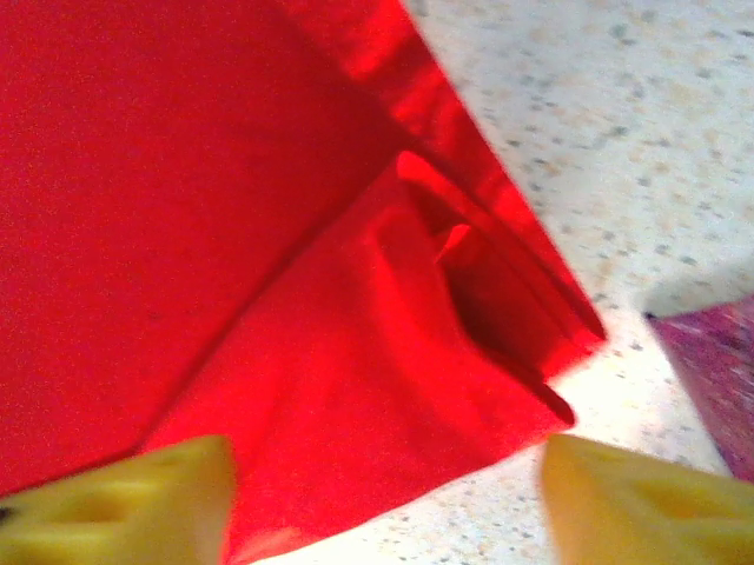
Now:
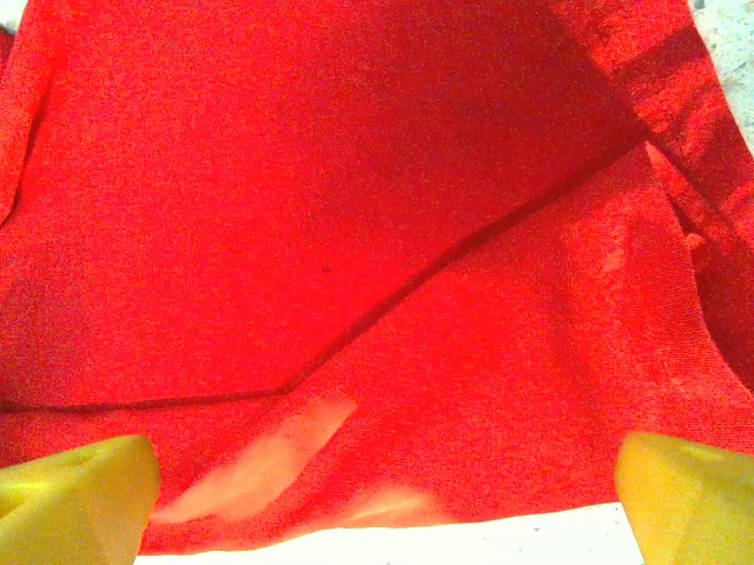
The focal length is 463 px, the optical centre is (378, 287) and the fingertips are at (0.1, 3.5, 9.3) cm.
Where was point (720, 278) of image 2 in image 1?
[491, 260]
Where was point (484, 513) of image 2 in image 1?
[351, 520]
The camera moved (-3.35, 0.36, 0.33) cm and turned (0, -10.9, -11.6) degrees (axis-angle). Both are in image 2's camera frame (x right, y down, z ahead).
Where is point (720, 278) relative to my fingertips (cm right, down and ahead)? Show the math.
Match in image 1: (491, 260)
Lens distortion: small
Corrected for the turn = (491, 260) rotated by (0, 10.9, 11.6) degrees = (593, 292)
Shift in x = 593 − 720 = -127 px
Pixels from centre = 593 − 378 = 215 px
Depth = (focal length × move right − pixels from centre × move ahead) ÷ shift = (463 × (-3.35) − 215 × 0.33) ÷ (-127) = (-1551.05 − 70.95) ÷ (-127) = -1622 ÷ (-127) = 12.8 cm
Right of the camera ≈ 9.6 cm
Down from the camera ≈ -0.2 cm
Offset = (right, down, depth) − fingertips = (9.6, -0.2, 12.8) − (0.1, 3.5, 9.3) = (9.5, -3.7, 3.5) cm
Would the fingertips close on that exact spot? no
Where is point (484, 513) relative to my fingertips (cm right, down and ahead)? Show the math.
Match in image 1: (351, 520)
Lens distortion: small
Corrected for the turn = (351, 520) rotated by (0, 10.9, 11.6) degrees = (392, 518)
Shift in x = 392 − 484 = -92 px
Pixels from centre = 392 − 378 = 14 px
Depth = (focal length × move right − pixels from centre × move ahead) ÷ shift = (463 × (-3.35) − 14 × 0.33) ÷ (-92) = (-1551.05 − 4.62) ÷ (-92) = -1555.67 ÷ (-92) = 16.9 cm
Right of the camera = (x − centre x) × depth ÷ focal length = (484 − 378) × 16.9 ÷ 463 = 3.9 cm
Down from the camera = (y − centre y) × depth ÷ focal length = (513 − 287) × 16.9 ÷ 463 = 8.2 cm
Offset = (right, down, depth) − fingertips = (3.9, 8.2, 16.9) − (0.1, 3.5, 9.3) = (3.8, 4.7, 7.6) cm
Would the fingertips close on that exact spot? no
